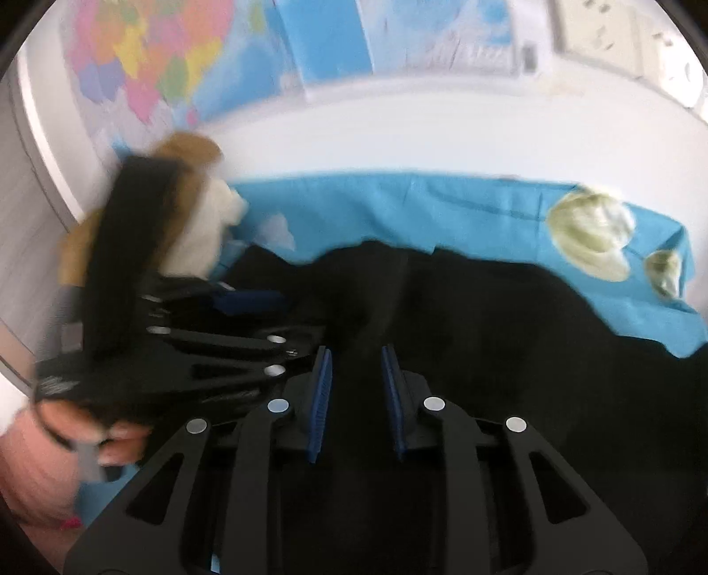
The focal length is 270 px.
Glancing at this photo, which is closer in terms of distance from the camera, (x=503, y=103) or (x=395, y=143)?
(x=503, y=103)

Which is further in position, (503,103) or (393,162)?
(393,162)

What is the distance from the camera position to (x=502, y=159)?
0.676 feet

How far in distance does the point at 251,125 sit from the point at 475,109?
9.95 inches

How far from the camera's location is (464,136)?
0.680 ft

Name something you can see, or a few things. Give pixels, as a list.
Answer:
- map (155,66)

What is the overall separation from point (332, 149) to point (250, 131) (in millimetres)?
116

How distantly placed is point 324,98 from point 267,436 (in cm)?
28.2

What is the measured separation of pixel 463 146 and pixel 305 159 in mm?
178

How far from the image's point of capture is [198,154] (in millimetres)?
230

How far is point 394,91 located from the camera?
19.7cm

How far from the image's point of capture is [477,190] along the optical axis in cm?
23.8

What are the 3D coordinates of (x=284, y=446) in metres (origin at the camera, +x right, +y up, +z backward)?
(-0.019, -0.042, -0.063)

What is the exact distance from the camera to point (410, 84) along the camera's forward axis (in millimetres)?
187

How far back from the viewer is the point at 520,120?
0.560 feet

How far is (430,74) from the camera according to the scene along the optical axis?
174mm

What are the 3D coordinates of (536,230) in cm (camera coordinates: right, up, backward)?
(18.3, 6.1, -22.9)
